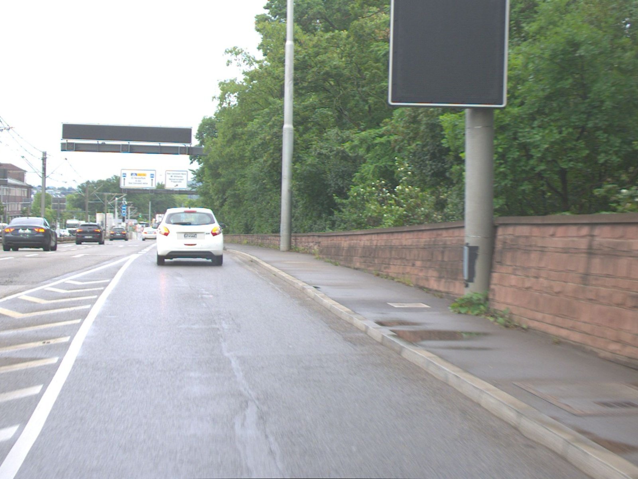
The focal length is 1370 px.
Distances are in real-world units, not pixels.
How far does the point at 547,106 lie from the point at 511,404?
14.9 meters

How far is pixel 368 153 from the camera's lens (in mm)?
44316

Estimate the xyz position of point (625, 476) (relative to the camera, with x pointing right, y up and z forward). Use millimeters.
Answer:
(1623, -1244, 7264)

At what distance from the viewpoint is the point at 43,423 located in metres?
9.51

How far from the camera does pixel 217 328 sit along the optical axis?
54.4ft

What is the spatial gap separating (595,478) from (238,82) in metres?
63.3

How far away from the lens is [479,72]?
17.4 metres

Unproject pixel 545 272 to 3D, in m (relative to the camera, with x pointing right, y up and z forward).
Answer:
(2.54, -0.37, 15.37)

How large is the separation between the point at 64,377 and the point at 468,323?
20.1 ft

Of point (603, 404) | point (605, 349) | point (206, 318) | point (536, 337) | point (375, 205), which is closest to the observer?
point (603, 404)

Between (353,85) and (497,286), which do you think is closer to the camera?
(497,286)

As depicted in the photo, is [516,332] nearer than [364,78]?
Yes

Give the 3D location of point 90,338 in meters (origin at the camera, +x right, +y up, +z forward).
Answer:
(-2.55, -1.09, 15.21)

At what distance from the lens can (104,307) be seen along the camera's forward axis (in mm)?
19539

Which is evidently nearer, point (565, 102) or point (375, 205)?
point (565, 102)

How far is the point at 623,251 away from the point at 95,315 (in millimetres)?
8035

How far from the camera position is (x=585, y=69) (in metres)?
23.6

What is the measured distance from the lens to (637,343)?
470 inches

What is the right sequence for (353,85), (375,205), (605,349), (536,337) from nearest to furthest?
(605,349), (536,337), (375,205), (353,85)

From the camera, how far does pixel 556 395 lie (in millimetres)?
10293

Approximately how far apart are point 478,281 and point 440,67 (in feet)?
9.21

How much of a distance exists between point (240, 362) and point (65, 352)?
6.62 ft

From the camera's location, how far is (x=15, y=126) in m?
69.3
